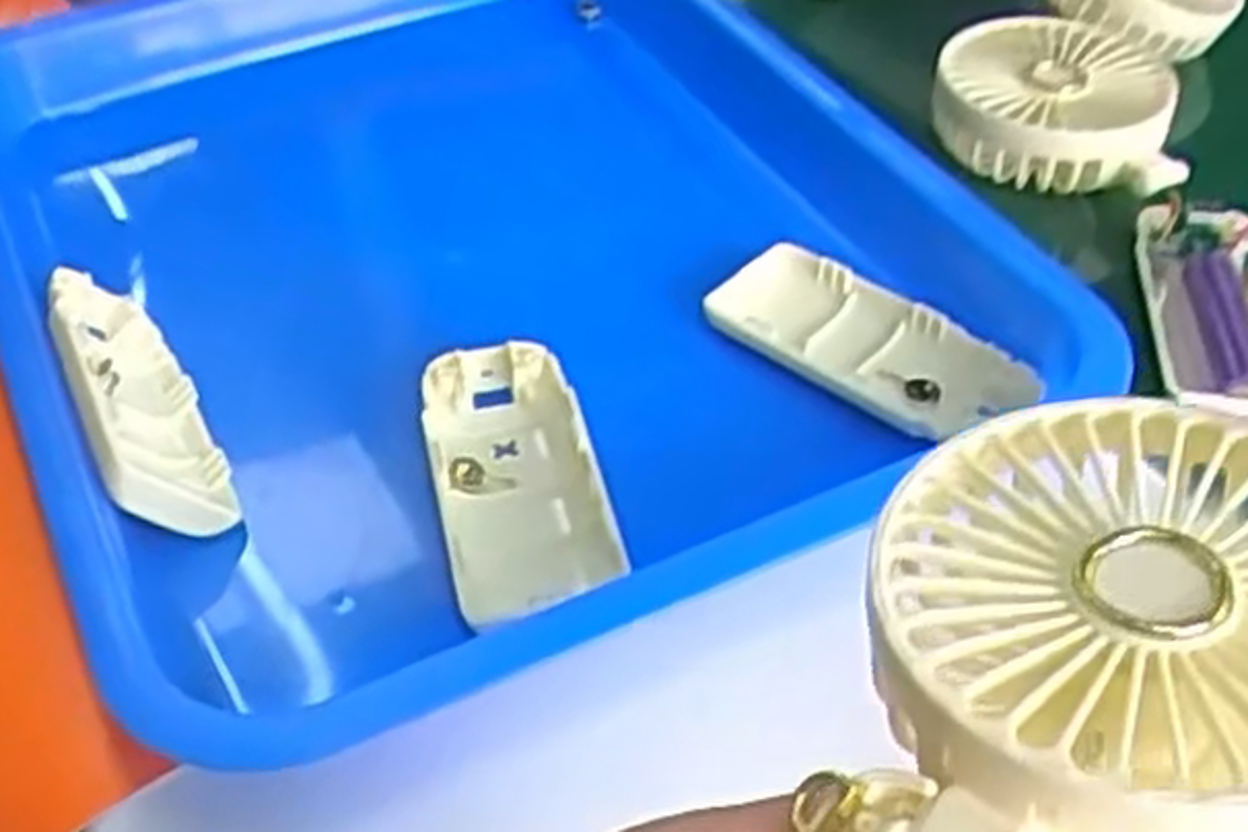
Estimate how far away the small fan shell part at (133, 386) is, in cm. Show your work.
Edges: (75, 269), (196, 539)
Real span ≈ 8.9 cm
Span in the image = √((196 - 75)² + (539 - 269)²) = 296 px
Focal length ≈ 1460 px
Distance = focal length × real span / span in the image = 1460 × 8.9 / 296 = 43.9 cm
